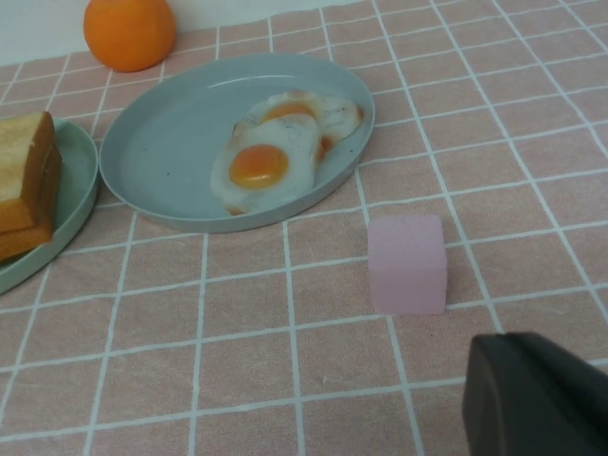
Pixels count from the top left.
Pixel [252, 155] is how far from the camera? Estimated at 0.365 m.
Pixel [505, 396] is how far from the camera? Estimated at 0.091 m.
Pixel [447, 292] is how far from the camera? Estimated at 0.287 m.
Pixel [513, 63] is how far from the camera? Estimated at 0.423 m.
